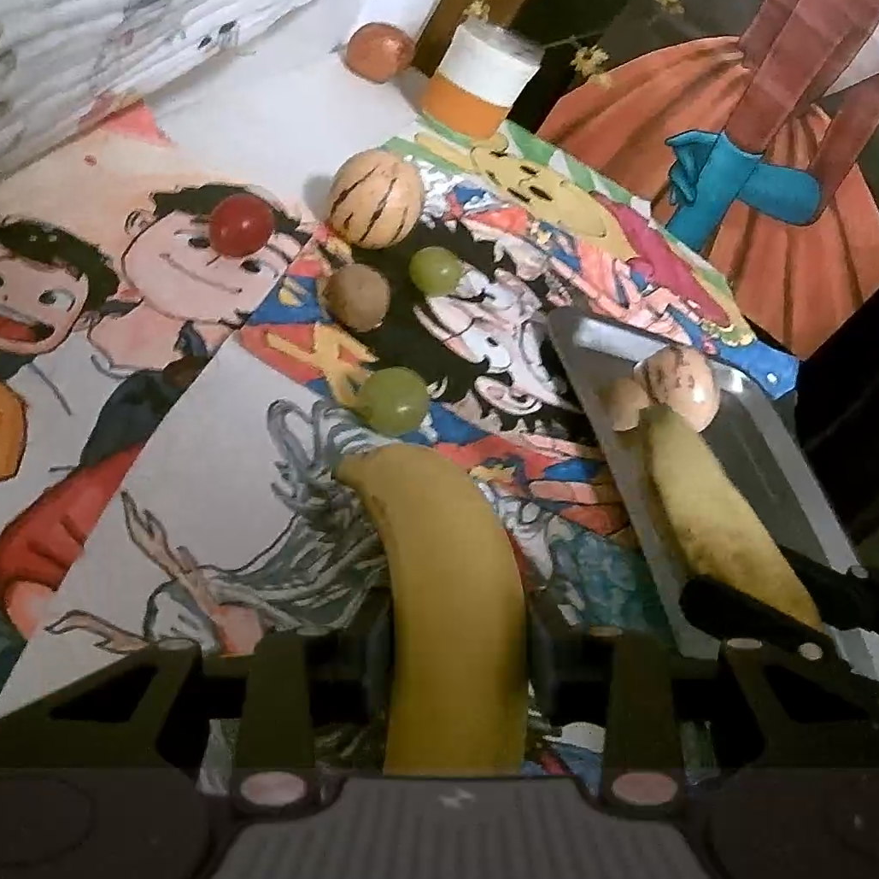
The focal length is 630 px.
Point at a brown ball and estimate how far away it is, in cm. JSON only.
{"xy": [358, 293], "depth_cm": 26.6}
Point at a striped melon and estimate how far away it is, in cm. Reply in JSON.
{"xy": [372, 205], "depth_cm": 30.1}
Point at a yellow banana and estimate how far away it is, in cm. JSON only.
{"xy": [449, 586], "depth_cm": 14.1}
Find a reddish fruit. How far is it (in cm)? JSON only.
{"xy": [378, 50], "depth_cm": 50.7}
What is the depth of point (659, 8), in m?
0.662
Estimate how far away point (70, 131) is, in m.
0.217
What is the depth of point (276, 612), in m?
0.170
